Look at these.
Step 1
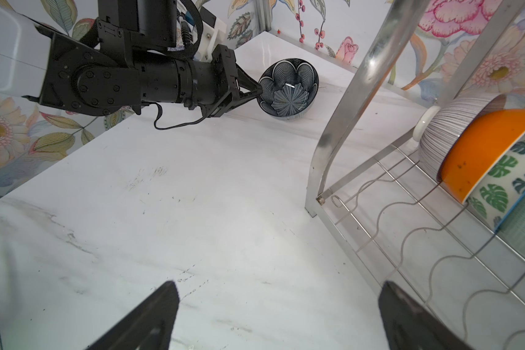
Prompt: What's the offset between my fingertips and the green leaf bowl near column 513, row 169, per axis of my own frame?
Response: Right: 24 centimeters, up: 0 centimeters and forward: 12 centimeters.

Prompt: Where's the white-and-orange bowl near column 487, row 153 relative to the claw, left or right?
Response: Right.

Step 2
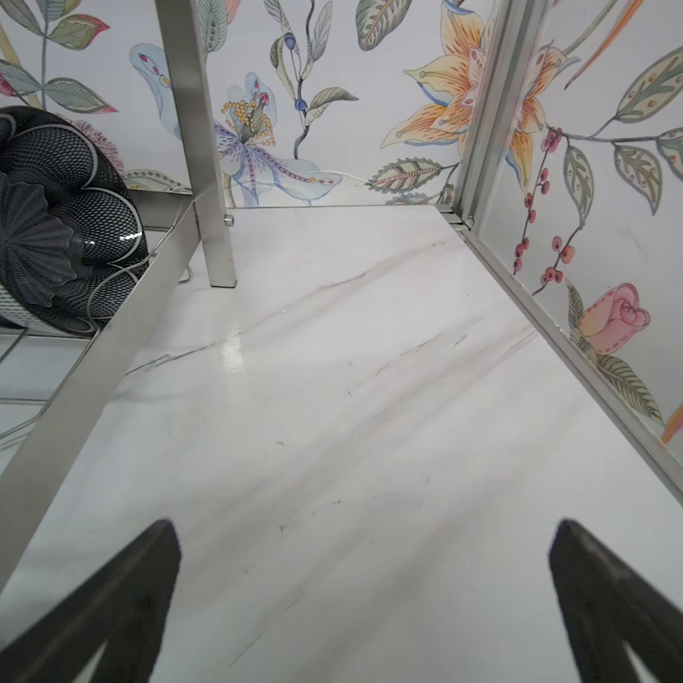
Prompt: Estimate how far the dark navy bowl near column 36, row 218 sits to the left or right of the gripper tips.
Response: Left: 19 centimeters.

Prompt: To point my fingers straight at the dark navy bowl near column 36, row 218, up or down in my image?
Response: Up.

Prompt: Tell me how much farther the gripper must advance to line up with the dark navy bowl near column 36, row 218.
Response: 17 centimeters.

